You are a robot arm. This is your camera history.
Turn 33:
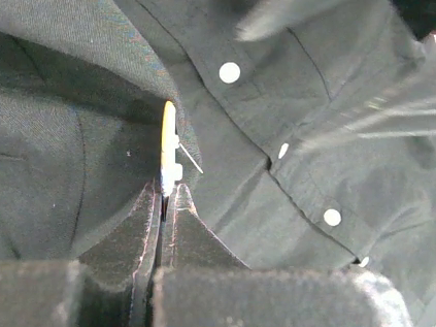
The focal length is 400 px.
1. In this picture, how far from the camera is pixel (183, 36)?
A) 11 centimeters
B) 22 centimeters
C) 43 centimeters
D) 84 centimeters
B)
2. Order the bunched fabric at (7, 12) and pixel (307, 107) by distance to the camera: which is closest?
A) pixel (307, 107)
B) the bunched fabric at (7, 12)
B)
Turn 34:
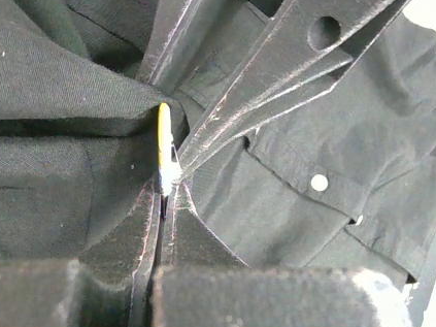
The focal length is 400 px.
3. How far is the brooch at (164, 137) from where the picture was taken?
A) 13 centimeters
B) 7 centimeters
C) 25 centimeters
A)
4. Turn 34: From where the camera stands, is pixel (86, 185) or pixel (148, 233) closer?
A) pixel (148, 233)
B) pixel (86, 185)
A)
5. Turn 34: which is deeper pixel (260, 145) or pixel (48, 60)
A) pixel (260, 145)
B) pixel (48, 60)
A)
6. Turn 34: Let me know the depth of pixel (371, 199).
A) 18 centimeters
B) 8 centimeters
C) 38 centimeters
C)
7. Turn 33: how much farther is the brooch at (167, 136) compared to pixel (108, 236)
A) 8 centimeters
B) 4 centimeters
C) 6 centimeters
B)
